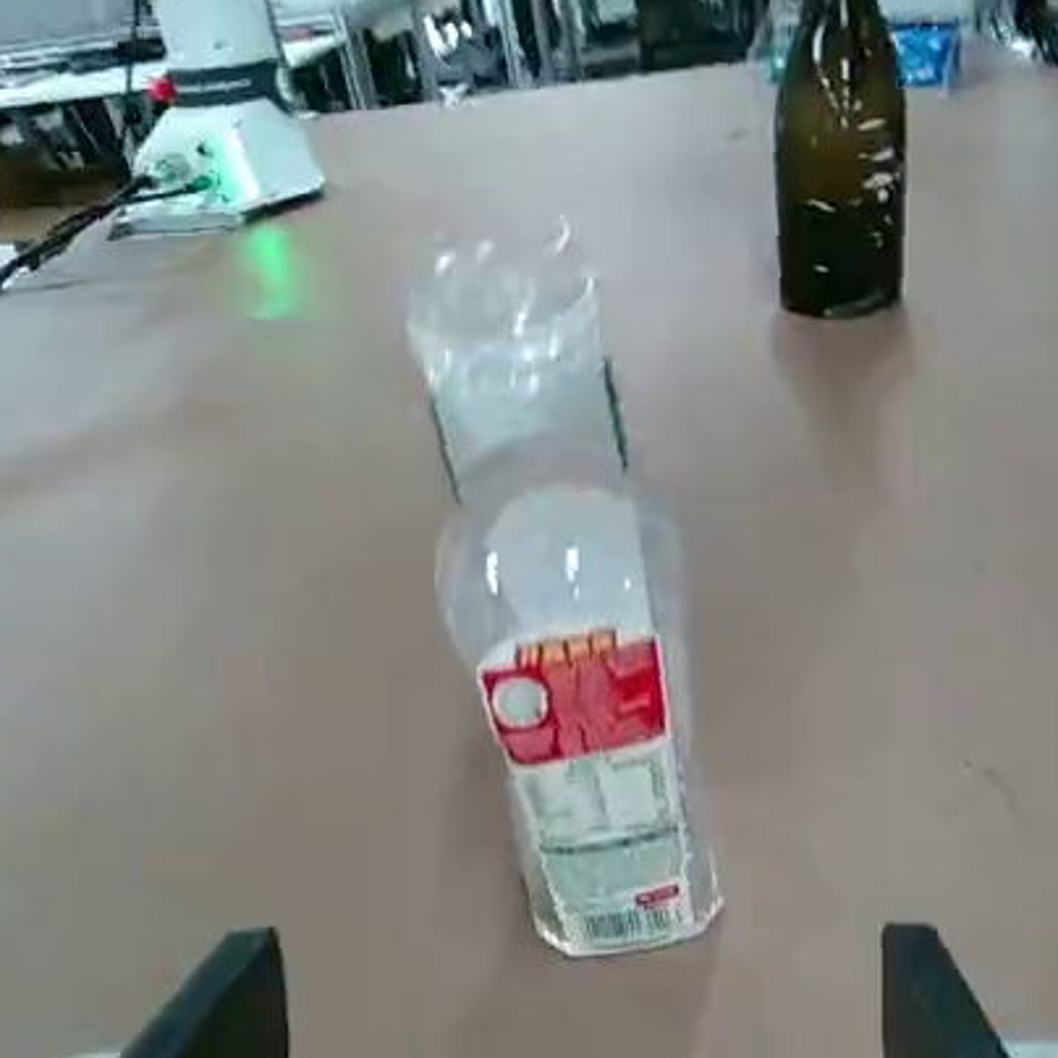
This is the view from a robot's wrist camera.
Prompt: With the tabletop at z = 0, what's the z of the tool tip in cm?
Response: 12 cm.

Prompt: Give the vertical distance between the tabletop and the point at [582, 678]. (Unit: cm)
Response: 11 cm.

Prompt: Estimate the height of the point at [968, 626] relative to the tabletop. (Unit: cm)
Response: 0 cm.

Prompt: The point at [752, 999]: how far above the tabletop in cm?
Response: 0 cm.

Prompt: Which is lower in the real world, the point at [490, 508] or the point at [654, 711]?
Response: The point at [654, 711].

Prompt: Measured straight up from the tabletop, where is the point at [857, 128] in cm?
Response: 12 cm.

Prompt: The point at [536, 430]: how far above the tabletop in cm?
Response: 16 cm.

